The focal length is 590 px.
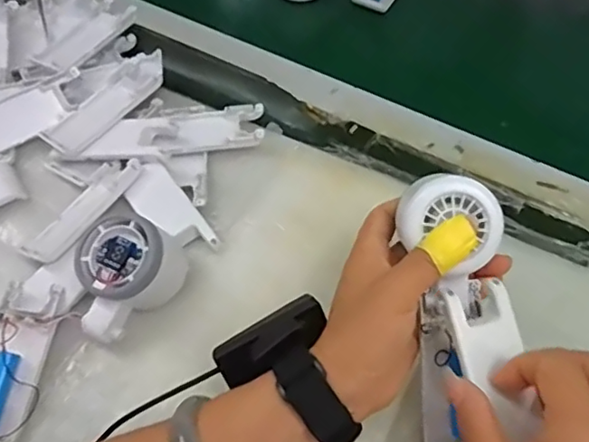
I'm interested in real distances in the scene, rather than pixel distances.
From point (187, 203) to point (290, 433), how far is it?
216 mm

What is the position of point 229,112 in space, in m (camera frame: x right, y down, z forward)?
(-0.053, -0.093, 0.511)

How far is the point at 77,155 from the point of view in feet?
1.607

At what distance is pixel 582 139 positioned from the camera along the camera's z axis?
123.3 centimetres

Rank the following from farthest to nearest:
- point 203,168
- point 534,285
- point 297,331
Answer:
1. point 203,168
2. point 534,285
3. point 297,331

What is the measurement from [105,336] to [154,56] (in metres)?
0.257

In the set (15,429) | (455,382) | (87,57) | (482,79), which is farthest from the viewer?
(482,79)

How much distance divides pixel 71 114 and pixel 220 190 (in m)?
0.145

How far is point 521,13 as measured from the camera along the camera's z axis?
4.373 ft

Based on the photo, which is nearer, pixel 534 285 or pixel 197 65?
pixel 534 285

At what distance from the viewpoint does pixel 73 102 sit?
0.522 meters

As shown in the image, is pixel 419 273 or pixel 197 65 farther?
pixel 197 65

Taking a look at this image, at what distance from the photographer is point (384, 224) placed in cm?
36.4

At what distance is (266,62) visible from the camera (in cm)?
57.3

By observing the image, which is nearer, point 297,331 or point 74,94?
point 297,331

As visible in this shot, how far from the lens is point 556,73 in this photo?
1293 mm

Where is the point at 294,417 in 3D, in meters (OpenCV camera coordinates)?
(0.002, 0.104, 0.314)

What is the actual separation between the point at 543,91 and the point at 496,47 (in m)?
0.163

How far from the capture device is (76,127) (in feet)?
1.657

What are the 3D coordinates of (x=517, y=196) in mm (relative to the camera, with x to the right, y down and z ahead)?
(191, -21, 485)

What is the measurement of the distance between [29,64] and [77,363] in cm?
28.9

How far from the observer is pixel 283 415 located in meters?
0.314

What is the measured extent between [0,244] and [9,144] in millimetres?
88
